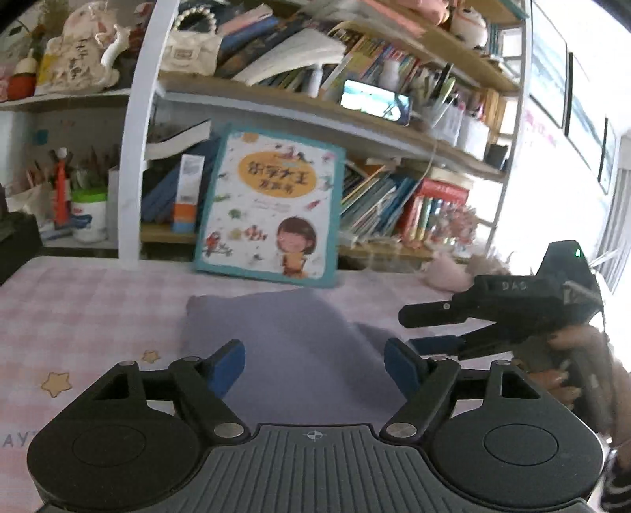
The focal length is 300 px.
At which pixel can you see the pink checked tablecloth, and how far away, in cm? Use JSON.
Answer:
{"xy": [79, 308], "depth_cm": 28.1}

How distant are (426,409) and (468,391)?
2.7cm

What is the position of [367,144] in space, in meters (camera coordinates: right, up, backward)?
(0.135, 0.334, -0.712)

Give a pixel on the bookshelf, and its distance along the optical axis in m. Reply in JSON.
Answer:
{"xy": [355, 118], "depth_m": 0.524}

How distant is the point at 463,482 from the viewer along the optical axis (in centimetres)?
4.0

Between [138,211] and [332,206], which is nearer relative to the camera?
[138,211]

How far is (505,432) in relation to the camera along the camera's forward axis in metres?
0.050

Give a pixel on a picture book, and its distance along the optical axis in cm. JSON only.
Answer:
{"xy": [272, 205], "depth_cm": 49.0}

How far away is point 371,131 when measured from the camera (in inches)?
24.66

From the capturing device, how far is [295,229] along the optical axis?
1.631ft

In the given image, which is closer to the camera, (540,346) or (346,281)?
(540,346)

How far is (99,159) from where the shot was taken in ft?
1.710

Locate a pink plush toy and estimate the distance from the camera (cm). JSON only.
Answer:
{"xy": [450, 272], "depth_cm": 59.7}

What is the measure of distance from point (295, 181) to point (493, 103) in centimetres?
66.5

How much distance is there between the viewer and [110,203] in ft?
1.463

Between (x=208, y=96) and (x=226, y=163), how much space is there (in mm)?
168

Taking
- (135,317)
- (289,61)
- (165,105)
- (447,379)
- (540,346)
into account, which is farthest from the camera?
(165,105)

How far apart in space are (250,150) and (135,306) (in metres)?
0.329

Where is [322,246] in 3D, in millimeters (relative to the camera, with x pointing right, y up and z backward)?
(11, 44, -509)

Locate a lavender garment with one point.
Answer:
(292, 336)

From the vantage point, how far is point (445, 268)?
1.965 ft

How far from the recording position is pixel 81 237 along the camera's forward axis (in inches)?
17.07
